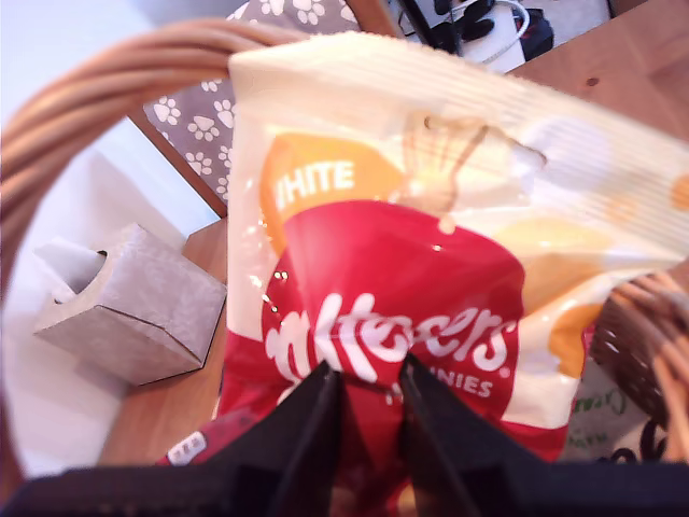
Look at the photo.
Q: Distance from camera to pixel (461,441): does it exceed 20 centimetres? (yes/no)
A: no
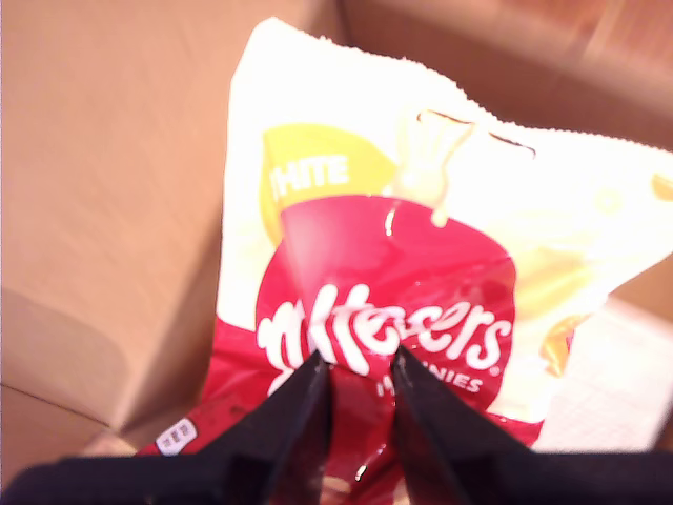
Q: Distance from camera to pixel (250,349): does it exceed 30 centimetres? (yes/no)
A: no
